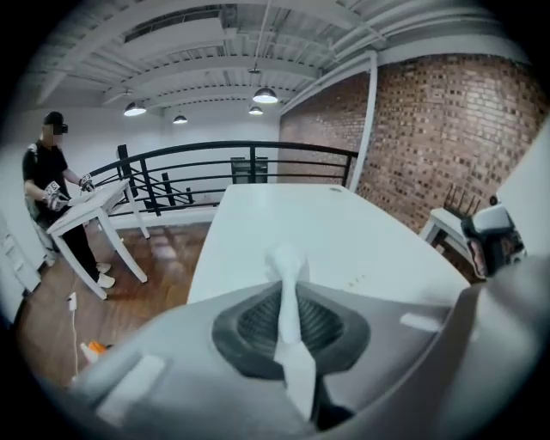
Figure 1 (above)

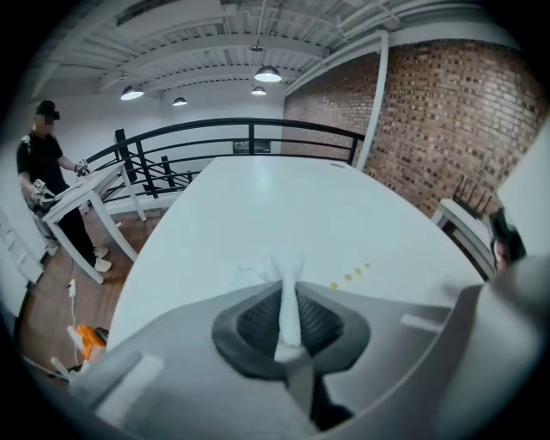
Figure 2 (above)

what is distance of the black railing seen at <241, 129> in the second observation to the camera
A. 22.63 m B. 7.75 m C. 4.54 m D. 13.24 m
C
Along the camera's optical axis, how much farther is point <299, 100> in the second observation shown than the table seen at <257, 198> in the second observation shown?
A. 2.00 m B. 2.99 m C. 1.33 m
B
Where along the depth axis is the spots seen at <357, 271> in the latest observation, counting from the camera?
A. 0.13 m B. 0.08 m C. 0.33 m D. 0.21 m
A
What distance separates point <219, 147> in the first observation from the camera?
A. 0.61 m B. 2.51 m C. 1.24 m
C
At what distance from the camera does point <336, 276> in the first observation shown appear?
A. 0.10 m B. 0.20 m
B
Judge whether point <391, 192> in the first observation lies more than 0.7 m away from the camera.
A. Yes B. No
A
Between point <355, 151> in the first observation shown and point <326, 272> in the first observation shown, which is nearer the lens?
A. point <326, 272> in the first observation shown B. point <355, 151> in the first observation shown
A
